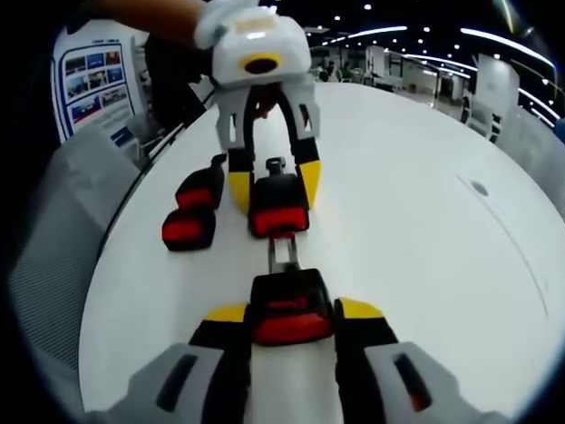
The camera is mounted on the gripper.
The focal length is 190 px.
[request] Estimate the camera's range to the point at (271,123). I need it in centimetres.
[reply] 44.3 cm
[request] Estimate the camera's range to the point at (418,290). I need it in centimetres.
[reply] 11.2 cm
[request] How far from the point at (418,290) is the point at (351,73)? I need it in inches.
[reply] 216.5 in
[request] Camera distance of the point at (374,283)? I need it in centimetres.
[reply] 12.6 cm
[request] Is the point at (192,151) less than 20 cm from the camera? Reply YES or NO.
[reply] NO
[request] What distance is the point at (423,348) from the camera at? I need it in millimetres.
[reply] 79 mm
